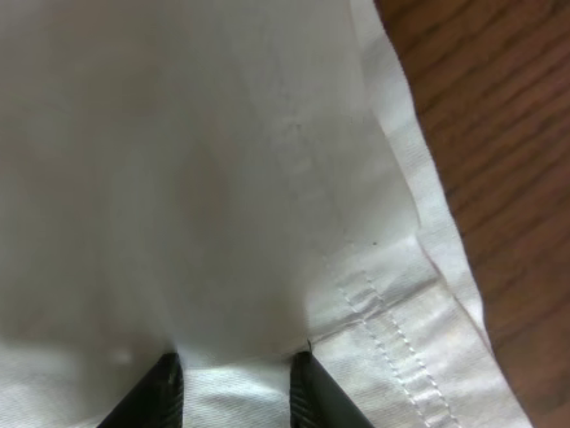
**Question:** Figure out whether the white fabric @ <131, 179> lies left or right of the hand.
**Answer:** left

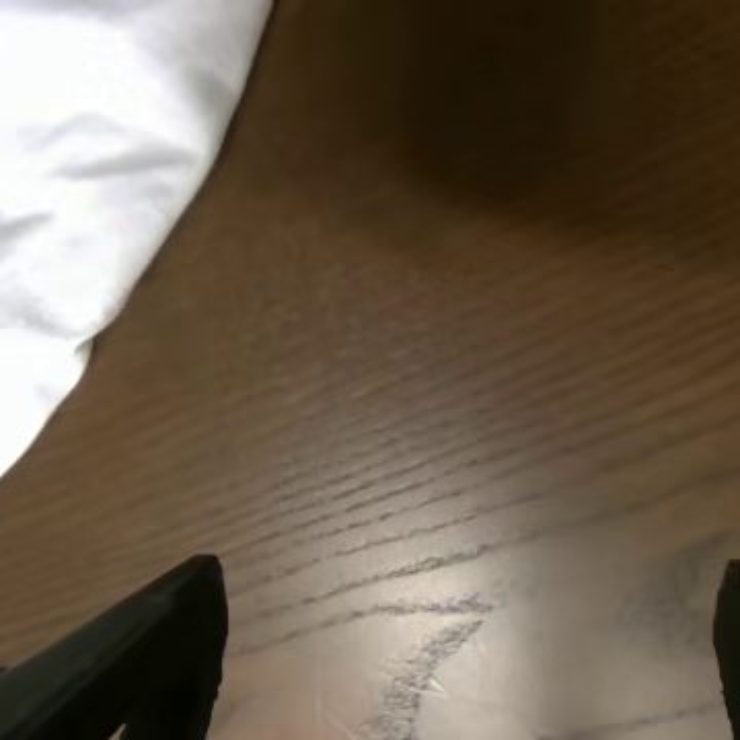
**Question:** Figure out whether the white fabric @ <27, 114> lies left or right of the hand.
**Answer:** left

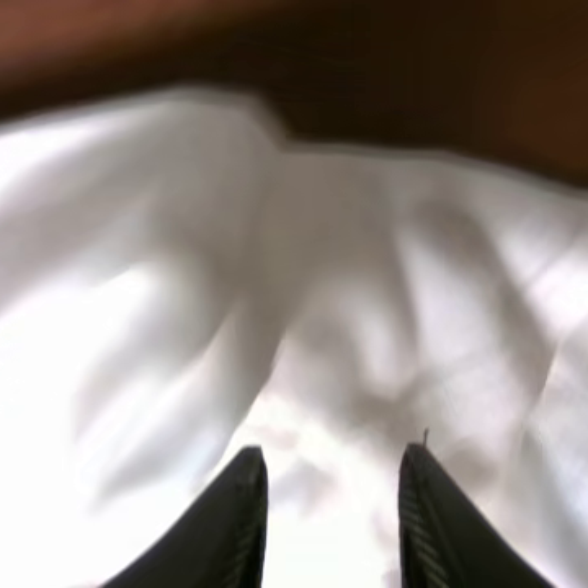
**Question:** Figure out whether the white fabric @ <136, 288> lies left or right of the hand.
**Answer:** left

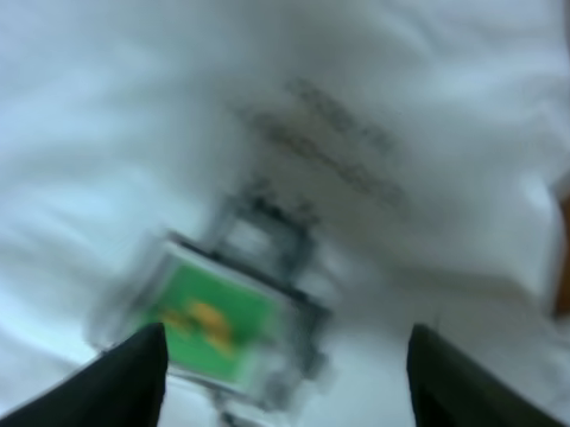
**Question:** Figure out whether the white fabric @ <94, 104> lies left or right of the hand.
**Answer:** left

